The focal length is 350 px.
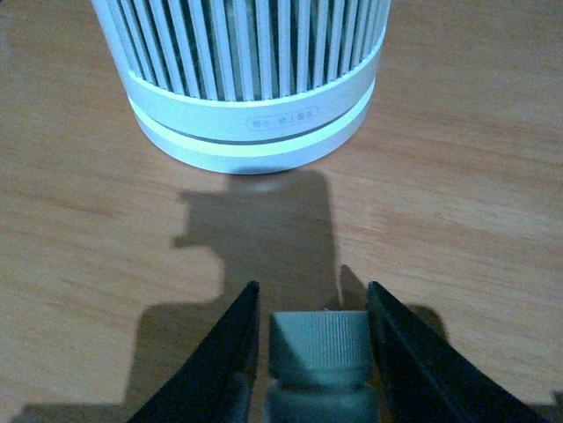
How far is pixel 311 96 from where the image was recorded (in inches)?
5.26

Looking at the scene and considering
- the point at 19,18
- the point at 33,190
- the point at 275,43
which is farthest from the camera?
the point at 19,18

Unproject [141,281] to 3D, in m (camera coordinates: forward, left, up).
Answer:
(0.134, 0.054, -0.025)

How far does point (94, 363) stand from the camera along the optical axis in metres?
0.12

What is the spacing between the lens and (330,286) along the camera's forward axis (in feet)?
0.43

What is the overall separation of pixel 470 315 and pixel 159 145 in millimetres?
144

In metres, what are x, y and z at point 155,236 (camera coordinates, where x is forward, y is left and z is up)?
(0.144, 0.052, -0.009)

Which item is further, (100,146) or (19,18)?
(19,18)

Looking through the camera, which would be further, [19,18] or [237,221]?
[19,18]

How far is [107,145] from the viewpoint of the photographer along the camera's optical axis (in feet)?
0.56

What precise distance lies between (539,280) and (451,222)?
0.04 metres

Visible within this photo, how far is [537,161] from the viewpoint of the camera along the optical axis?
6.27 inches

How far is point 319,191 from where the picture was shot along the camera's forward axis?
0.505ft

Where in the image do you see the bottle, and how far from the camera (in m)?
(320, 352), 0.085 m

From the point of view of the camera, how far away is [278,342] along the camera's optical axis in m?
0.09

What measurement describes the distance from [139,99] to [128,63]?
0.046 feet

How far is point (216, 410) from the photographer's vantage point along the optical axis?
0.06m
